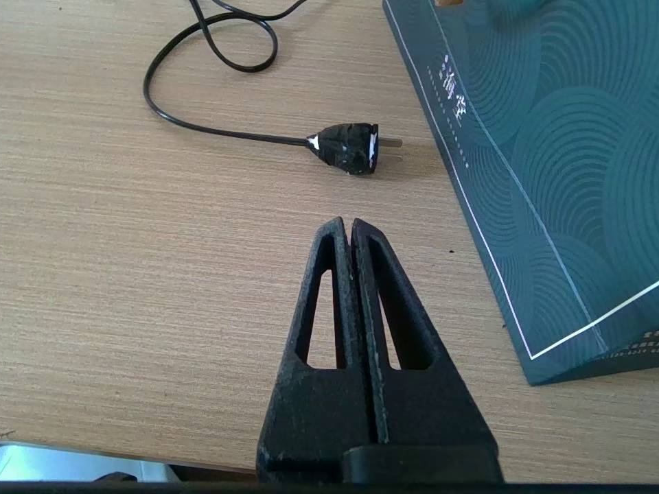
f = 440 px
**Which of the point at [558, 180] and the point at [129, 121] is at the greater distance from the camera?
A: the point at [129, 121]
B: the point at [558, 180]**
A

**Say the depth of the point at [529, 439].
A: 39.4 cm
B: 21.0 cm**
B

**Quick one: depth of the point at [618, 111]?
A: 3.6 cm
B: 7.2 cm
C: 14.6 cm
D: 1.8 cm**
C

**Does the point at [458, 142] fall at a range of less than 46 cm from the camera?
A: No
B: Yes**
B

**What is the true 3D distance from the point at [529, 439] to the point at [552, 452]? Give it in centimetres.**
1.1 cm

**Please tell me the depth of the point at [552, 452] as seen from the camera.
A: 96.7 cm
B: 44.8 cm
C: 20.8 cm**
C

